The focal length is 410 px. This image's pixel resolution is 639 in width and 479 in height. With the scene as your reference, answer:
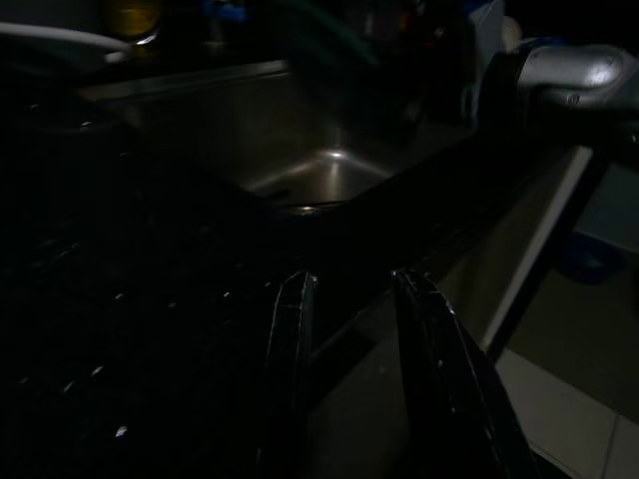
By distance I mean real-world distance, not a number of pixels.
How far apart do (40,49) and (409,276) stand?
1.659 feet

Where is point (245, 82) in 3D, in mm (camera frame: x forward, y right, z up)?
(577, -106, 216)

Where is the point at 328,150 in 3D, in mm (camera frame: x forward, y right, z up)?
(769, 17, 159)

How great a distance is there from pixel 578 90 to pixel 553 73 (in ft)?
0.060

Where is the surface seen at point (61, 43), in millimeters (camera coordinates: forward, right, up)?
(423, -270, 199)

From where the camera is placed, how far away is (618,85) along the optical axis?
23.7 cm

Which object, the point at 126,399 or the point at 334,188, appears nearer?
the point at 126,399

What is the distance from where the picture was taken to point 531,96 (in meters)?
0.255

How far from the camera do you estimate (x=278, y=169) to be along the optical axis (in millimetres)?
691

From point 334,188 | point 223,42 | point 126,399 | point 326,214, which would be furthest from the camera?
point 334,188

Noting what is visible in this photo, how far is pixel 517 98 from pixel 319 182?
472 millimetres

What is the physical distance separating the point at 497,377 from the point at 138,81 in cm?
52.0

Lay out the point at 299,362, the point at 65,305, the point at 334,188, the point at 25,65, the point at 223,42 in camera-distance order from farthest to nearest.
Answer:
the point at 334,188, the point at 223,42, the point at 25,65, the point at 65,305, the point at 299,362

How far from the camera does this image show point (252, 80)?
584mm

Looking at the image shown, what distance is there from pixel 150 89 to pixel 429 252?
433mm

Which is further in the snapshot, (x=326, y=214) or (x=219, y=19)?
(x=219, y=19)

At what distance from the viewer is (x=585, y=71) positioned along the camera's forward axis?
0.242 m

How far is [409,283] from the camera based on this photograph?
94 mm

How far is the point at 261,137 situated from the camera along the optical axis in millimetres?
640

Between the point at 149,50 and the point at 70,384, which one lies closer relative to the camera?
the point at 70,384

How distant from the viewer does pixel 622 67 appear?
23.8 cm

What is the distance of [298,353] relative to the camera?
0.079 meters
